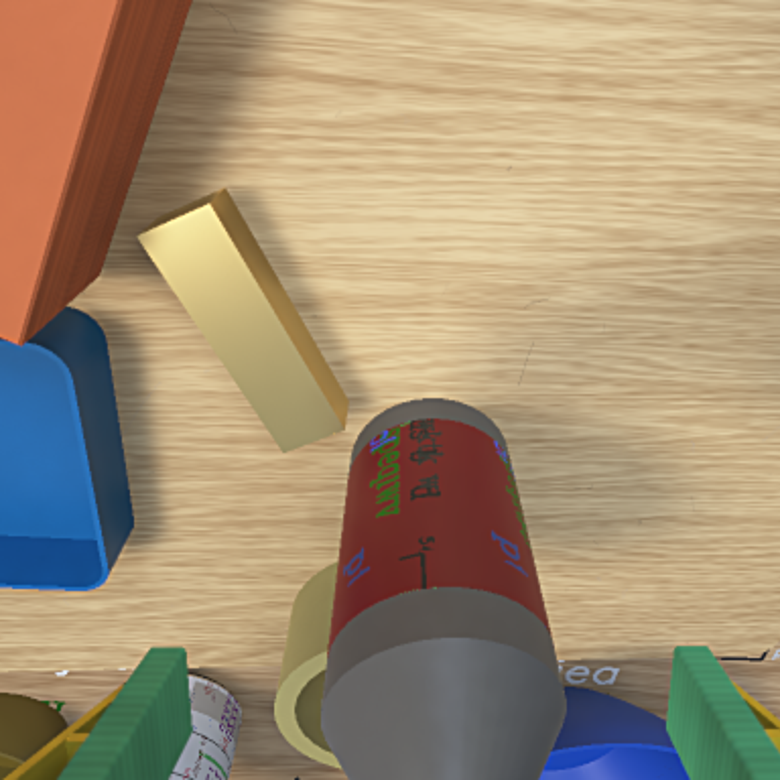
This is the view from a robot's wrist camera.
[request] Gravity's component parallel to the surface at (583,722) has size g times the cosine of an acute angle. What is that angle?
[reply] 31 degrees
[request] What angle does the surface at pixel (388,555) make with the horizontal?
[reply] 90 degrees
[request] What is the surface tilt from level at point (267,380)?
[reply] 0 degrees
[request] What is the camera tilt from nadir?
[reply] 31 degrees
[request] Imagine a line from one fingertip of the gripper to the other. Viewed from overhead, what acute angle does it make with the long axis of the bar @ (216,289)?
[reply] 67 degrees
